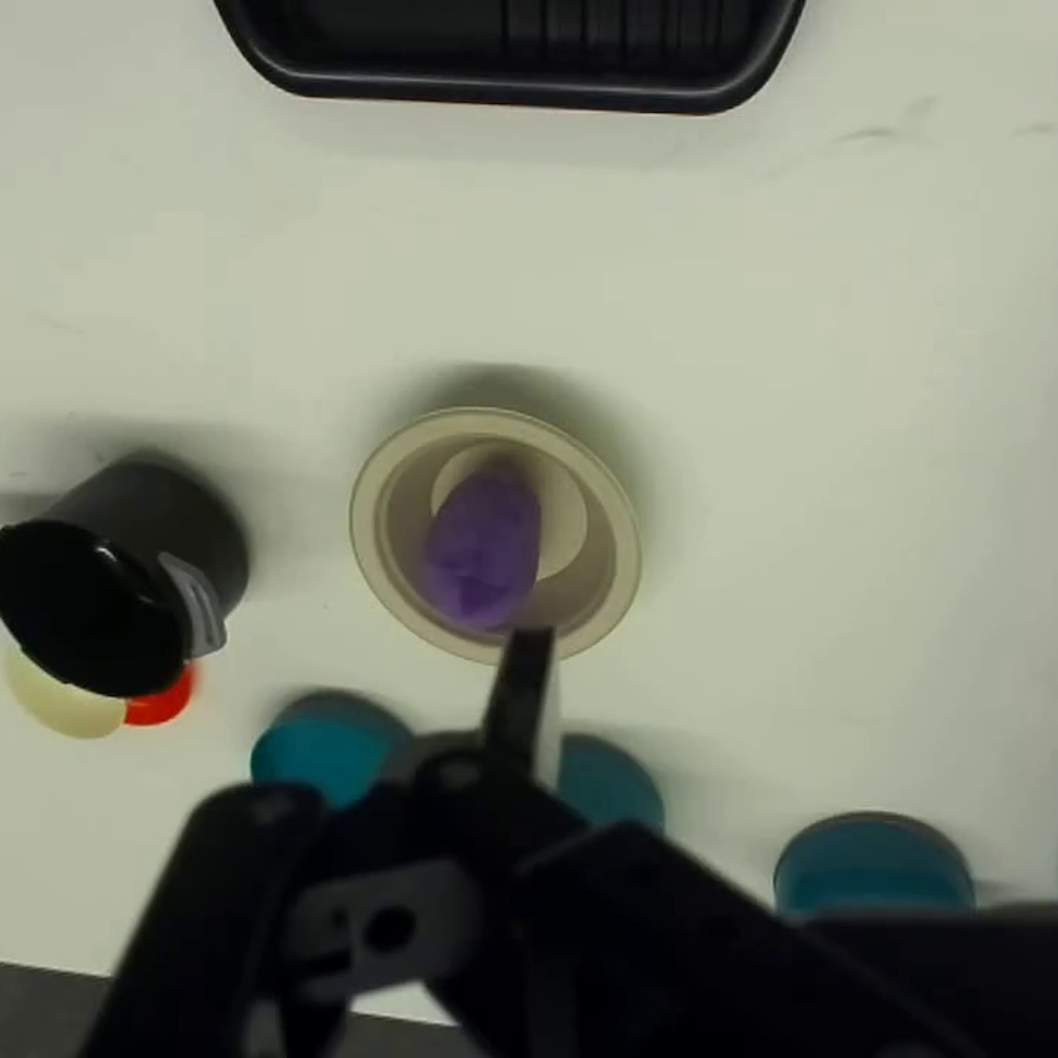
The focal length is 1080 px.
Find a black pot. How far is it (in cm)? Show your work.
Pixel: (108, 582)
Endpoints: (45, 512), (136, 695)
Apparent size = sqrt((136 - 45)^2 + (695 - 512)^2) = 204 px
Physical size ≈ 11.1 cm
Distance = focal length * physical size / apparent size = 1080 * 11.1 / 204 = 58.8 cm
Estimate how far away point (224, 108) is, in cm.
49.5
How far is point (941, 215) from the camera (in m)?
0.48
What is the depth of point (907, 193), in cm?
47.5
